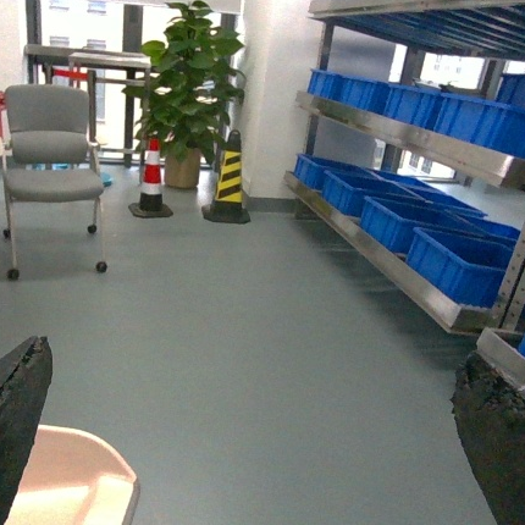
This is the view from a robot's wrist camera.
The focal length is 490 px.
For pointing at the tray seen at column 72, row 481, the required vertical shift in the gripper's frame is down.
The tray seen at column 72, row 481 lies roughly 0.200 m from the fingertips.
